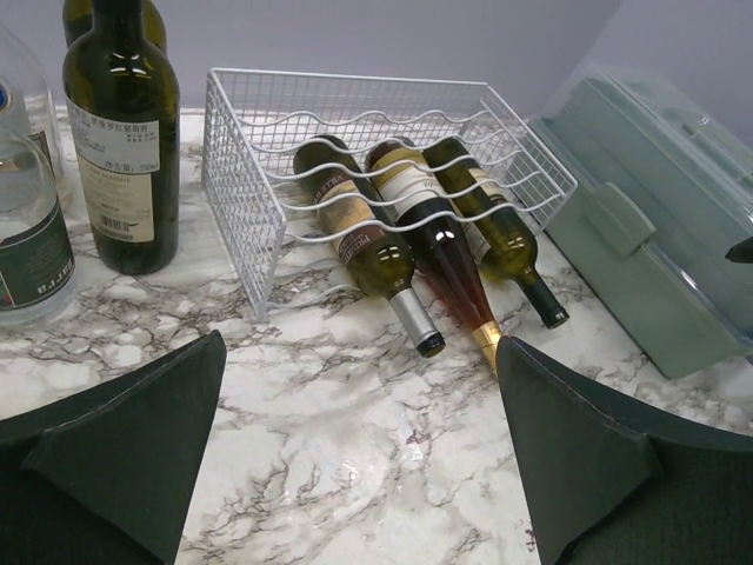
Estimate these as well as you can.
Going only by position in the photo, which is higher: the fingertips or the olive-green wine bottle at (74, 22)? The olive-green wine bottle at (74, 22).
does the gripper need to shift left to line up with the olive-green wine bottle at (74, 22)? Yes.
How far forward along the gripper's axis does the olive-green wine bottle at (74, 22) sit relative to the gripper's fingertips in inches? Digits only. 11.6
